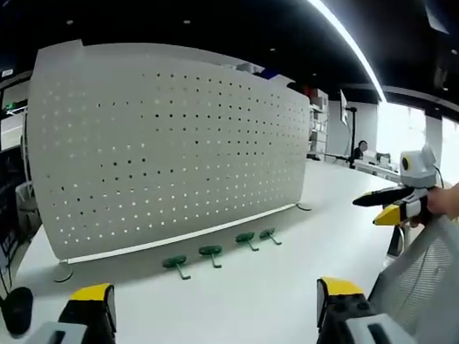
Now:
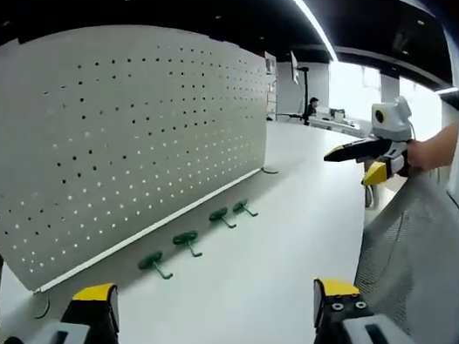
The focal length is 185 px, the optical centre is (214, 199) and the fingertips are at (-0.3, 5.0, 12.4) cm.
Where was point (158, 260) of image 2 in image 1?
[181, 263]
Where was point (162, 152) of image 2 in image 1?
[205, 174]
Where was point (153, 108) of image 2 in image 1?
[202, 134]
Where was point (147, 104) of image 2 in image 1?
[198, 129]
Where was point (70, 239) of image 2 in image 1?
[109, 227]
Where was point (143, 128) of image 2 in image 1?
[191, 150]
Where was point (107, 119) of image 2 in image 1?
[161, 136]
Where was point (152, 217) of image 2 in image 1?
[185, 227]
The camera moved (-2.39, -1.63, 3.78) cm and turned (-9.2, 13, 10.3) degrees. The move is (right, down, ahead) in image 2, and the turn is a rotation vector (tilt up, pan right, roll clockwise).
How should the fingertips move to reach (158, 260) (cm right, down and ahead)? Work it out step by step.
Match in image 1: (181, 263)
Lens distortion: small
Without the rotation = (181, 263) rotated by (9.2, -13, -10.3) degrees = (148, 243)
Shift in y = 243 - 260 = -17 px
Pixels from centre = 243 - 199 = 44 px
Depth = (focal length · move down - pixels from centre · move ahead) / shift = (185 · (-1.63) - 44 · 3.78) / (-17) = (-301.55 - 166.32) / (-17) = -467.87 / (-17) = 27.5 cm
Right of the camera ≈ -8.9 cm
Down from the camera ≈ 9.7 cm
From the fingertips = (right, down, depth) - fingertips = (-8.9, 9.7, 27.5) - (-0.3, 5.0, 12.4) = (-8.6, 4.7, 15.1) cm
Between the fingers? no
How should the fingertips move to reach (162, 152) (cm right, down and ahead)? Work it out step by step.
Match in image 1: (205, 174)
Lens distortion: small
Without the rotation = (205, 174) rotated by (9.2, -13, -10.3) degrees = (153, 147)
Shift in x = 153 - 162 = -9 px, too small to triangulate
Depth by eye ≈ 31.1 cm
Right of the camera ≈ -9.1 cm
Down from the camera ≈ -8.3 cm
From the fingertips = (right, down, depth) - fingertips = (-9.1, -8.3, 31.1) - (-0.3, 5.0, 12.4) = (-8.8, -13.3, 18.7) cm
Between the fingers? no
